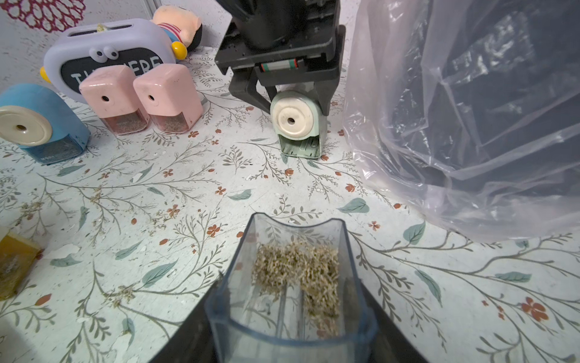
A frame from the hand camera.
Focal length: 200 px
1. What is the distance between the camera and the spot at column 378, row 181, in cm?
22.8
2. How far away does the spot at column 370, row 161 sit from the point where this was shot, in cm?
22.7
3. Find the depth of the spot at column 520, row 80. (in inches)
4.5
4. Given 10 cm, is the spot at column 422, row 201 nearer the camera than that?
nope
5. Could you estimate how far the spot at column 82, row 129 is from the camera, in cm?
31.5
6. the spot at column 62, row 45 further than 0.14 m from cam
yep
